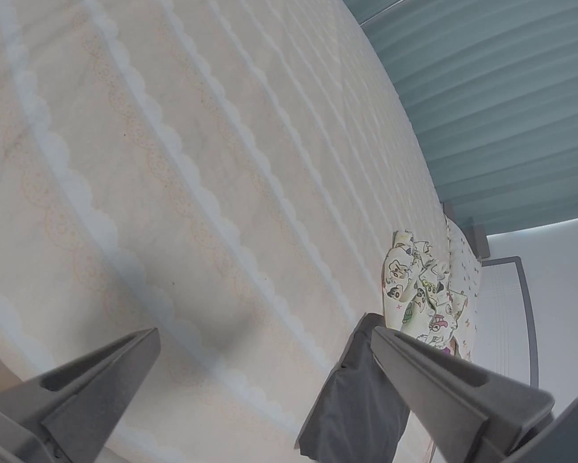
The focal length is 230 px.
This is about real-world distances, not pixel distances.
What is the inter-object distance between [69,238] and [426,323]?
49.8 cm

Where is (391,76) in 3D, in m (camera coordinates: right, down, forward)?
(0.660, -0.947, 1.213)

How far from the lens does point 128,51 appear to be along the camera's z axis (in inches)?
4.89

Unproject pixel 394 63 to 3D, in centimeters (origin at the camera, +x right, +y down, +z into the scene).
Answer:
(67.0, -100.4, 115.6)

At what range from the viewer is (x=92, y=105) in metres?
0.106

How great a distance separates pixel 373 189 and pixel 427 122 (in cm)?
128.3

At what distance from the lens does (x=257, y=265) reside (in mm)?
192

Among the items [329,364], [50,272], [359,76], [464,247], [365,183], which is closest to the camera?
[50,272]

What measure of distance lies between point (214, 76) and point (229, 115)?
45 millimetres

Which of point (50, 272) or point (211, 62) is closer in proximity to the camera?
point (50, 272)

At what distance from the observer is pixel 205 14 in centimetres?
18.6

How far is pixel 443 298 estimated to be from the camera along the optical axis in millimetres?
440

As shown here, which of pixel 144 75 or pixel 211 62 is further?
pixel 211 62

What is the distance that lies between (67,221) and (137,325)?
7.3 centimetres

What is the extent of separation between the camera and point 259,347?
0.588ft

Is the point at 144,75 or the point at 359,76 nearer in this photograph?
the point at 144,75

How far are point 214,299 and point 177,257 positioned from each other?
0.133ft

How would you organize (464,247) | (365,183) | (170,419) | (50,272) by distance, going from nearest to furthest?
1. (50,272)
2. (170,419)
3. (365,183)
4. (464,247)

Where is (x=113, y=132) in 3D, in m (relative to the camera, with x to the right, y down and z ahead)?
(-0.113, -0.064, 0.116)

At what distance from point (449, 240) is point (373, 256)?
3.476ft

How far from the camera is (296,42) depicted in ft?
1.059

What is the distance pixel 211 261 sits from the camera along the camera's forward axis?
0.160 metres

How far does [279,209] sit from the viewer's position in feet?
0.736
